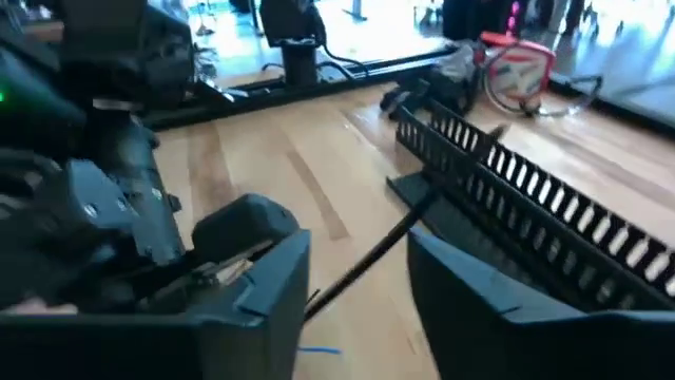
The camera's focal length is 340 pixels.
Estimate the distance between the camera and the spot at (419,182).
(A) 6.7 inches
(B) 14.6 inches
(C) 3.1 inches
(B) 14.6 inches
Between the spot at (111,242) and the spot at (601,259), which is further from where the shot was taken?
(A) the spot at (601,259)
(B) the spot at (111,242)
(A) the spot at (601,259)
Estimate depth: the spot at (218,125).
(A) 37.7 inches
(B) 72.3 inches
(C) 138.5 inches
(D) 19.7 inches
(D) 19.7 inches
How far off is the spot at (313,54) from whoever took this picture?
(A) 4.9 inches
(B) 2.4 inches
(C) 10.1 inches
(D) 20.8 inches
(D) 20.8 inches
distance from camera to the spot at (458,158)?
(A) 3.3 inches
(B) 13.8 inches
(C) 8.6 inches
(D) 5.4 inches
(B) 13.8 inches
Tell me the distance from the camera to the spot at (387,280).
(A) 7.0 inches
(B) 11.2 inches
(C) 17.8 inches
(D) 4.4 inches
(B) 11.2 inches
